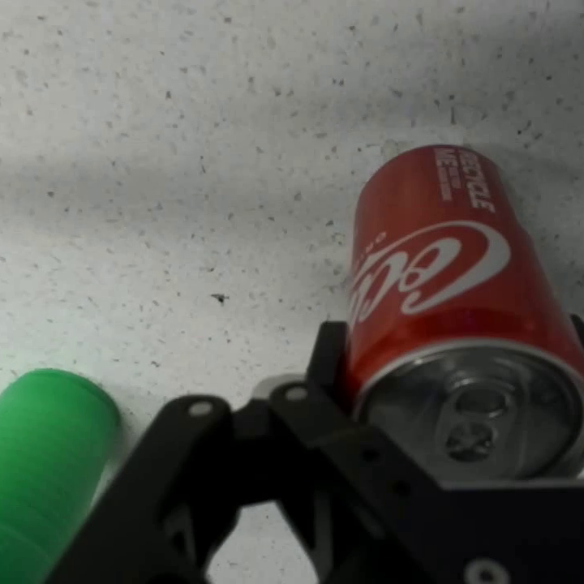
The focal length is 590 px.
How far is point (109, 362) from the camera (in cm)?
28.6
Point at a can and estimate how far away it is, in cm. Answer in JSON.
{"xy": [465, 355], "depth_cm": 11.9}
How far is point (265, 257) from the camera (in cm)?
24.1
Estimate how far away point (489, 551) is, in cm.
7.2
